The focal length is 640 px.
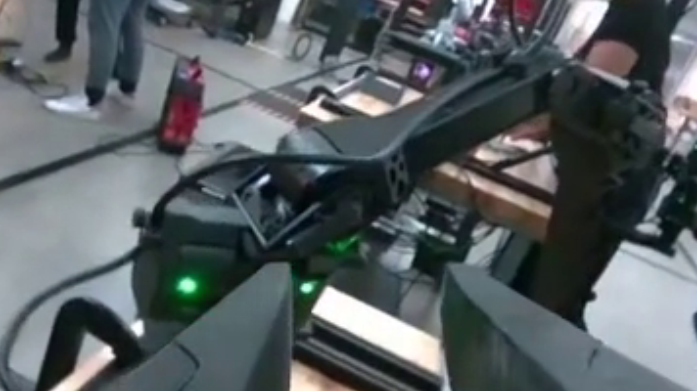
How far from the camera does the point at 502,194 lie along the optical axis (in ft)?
5.416

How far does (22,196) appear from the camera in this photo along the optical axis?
2.429 metres

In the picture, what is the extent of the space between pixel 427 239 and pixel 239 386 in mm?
2728

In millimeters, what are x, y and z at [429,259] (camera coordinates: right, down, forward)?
(343, 272, 2747)

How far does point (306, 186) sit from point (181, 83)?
305.6 cm

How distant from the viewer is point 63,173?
8.911 ft

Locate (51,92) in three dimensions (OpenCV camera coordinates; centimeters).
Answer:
(-164.0, -56.7, 340.3)

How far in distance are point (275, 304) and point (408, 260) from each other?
103.95 inches

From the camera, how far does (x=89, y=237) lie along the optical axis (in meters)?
2.350

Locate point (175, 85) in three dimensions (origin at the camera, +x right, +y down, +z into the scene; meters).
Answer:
(-0.927, -0.590, 3.331)

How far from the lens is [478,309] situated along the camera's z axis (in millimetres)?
87

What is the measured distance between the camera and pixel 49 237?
7.392 feet

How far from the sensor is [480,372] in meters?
0.087

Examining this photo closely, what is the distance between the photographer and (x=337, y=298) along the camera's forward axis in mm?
846

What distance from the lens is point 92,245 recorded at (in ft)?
7.556
